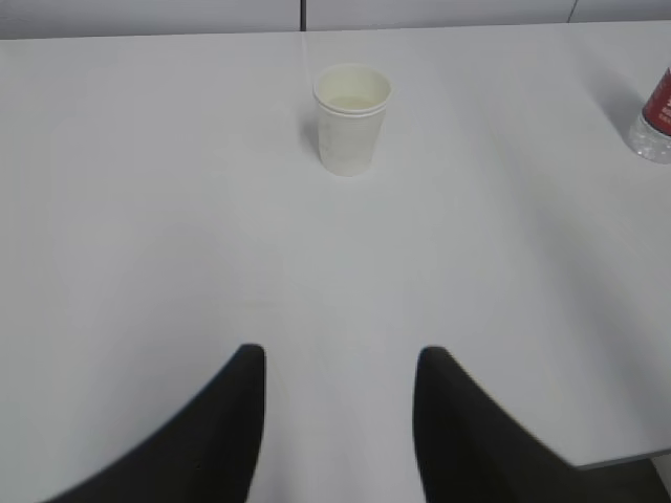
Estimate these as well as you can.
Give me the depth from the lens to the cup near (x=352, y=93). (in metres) It's roughly 0.491 m from the lens.
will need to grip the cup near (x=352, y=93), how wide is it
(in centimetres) My estimate is 5.7 cm.
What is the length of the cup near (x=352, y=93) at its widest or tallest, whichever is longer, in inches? 4.0 in.
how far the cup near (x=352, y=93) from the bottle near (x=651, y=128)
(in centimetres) It's about 30.6 cm.
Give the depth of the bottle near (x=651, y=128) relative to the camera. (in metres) The depth is 0.526 m.
